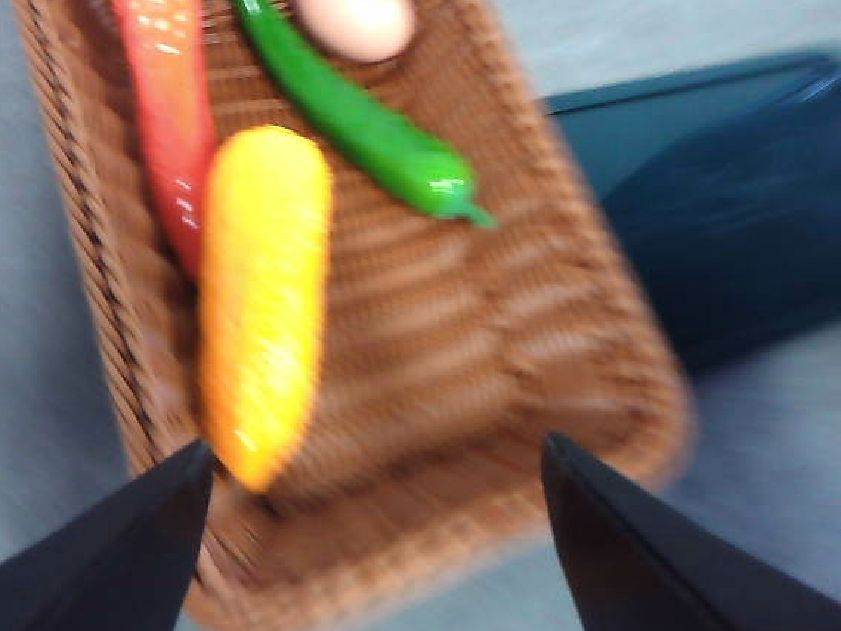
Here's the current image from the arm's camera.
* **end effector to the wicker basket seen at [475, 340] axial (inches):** 6.9
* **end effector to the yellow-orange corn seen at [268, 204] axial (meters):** 0.147
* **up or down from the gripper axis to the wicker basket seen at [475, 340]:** down
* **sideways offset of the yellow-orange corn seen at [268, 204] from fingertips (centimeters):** 4.3 to the left
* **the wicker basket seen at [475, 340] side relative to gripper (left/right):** right
